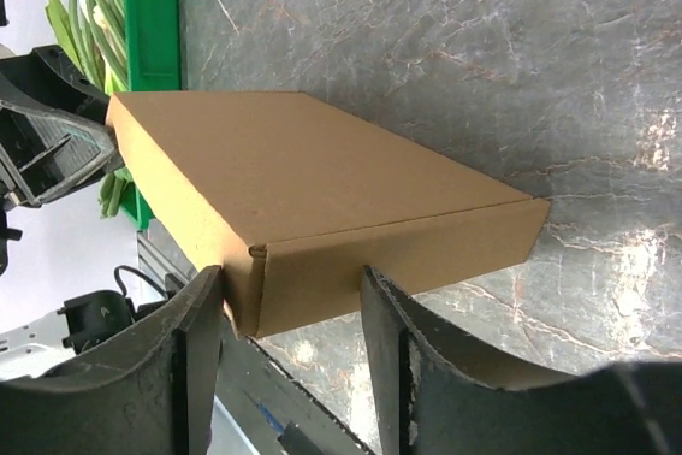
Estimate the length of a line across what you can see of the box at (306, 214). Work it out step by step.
True span ~ 15.9 cm
Opposite edges: (155, 213), (544, 218)
Span in the image = sqrt((544 - 155)**2 + (218 - 213)**2) = 389 px
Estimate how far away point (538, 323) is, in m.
0.201
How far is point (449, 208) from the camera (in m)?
0.171
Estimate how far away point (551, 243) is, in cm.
19.2
